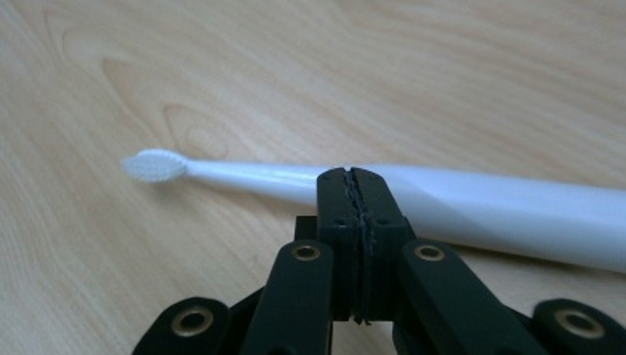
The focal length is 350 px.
Operator: How far would I have to move to get from the point at <613, 211> to the point at <154, 71> in a straight line, in inches? Answer in JSON.
Robot: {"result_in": 7.9}
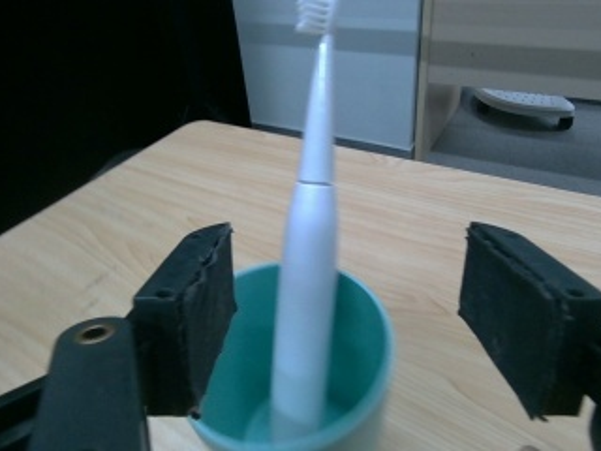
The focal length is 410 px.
Operator: How far would I have to move to get from the point at <496, 329> to the point at <124, 205> in a straight line, in inches? Answer in JSON.
Robot: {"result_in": 16.3}
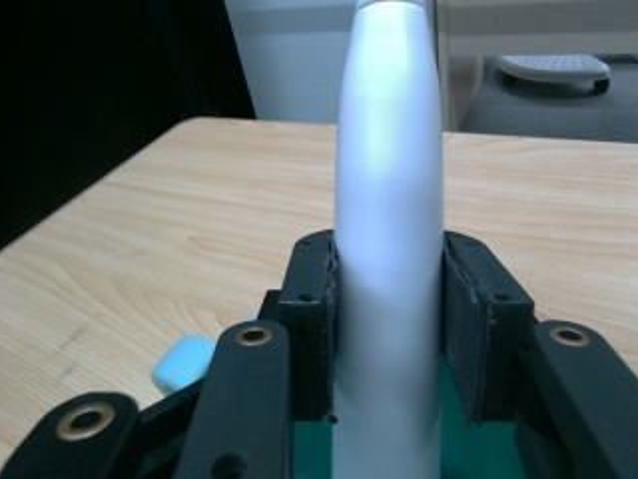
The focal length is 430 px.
Operator: How far would I have to move to get from the point at <170, 20> to the point at <347, 392> in a straight line, in inches? Answer in JSON.
Robot: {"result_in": 53.3}
